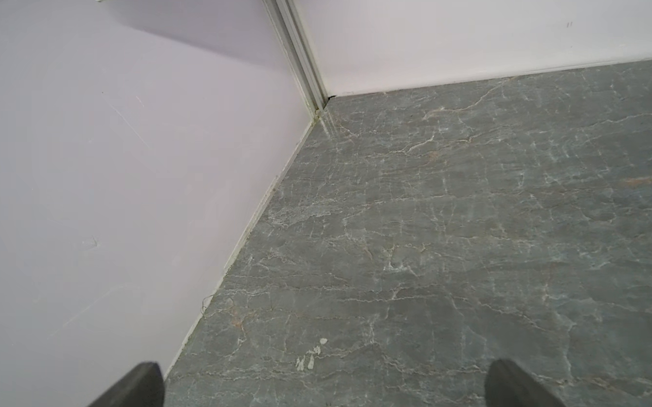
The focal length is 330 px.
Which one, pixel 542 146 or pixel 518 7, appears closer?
pixel 542 146

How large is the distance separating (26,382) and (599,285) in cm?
50.4

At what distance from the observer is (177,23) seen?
40.7 cm

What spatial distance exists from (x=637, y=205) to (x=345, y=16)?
0.449 m

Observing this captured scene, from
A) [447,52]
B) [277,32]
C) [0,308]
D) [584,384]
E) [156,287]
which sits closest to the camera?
[584,384]

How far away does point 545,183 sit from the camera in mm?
345

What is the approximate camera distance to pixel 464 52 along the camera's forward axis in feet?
1.659

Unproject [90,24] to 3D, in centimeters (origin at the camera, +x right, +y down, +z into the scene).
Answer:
(-24.0, -17.0, 32.2)

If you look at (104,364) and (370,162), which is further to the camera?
(370,162)

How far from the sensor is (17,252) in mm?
287

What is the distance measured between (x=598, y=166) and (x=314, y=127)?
1.285 ft

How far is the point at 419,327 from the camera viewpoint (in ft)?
0.980

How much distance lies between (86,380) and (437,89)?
57.4 centimetres

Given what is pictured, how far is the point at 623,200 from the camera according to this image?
0.306 m

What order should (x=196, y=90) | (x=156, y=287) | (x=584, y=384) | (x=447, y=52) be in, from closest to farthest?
1. (x=584, y=384)
2. (x=156, y=287)
3. (x=196, y=90)
4. (x=447, y=52)

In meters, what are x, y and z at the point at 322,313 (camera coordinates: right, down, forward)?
(-0.004, 0.106, 0.342)

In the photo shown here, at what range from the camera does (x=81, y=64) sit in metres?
0.318

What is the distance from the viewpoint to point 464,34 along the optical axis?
1.605 ft

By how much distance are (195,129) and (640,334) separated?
0.482 meters

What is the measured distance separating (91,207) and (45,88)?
0.113 meters

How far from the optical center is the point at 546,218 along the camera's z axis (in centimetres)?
32.2

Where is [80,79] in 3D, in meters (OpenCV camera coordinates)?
(-0.246, -0.116, 0.319)

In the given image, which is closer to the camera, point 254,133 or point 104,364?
point 104,364
